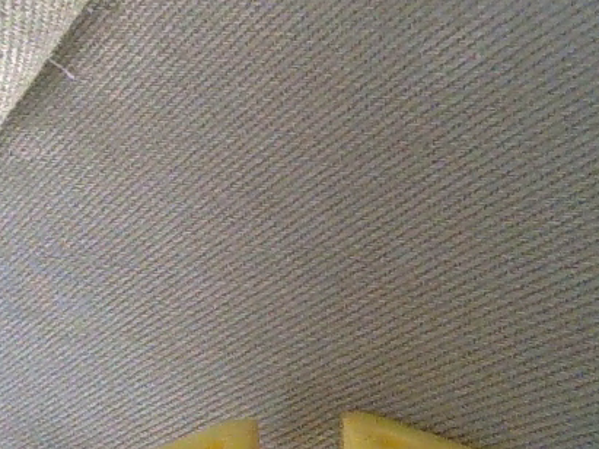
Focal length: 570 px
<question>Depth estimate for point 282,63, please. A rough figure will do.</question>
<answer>0.08 m</answer>
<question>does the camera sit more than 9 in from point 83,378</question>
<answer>No</answer>
